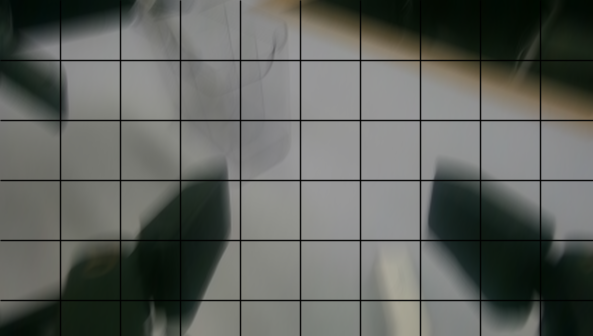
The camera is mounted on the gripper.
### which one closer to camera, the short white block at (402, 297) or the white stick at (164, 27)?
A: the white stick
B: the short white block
B: the short white block

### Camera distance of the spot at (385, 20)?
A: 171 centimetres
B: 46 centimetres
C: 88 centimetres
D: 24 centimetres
A: 171 centimetres

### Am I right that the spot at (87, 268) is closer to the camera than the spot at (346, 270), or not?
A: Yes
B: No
A: Yes

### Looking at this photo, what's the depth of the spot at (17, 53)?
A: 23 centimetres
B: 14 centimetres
B: 14 centimetres

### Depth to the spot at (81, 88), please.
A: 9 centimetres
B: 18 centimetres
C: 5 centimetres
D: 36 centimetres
D: 36 centimetres

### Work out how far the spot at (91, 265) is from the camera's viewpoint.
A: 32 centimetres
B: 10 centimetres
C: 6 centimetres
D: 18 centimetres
C: 6 centimetres

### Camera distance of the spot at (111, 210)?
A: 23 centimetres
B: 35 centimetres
A: 23 centimetres

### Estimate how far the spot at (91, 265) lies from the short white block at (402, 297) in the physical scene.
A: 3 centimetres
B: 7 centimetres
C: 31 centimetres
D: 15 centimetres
D: 15 centimetres

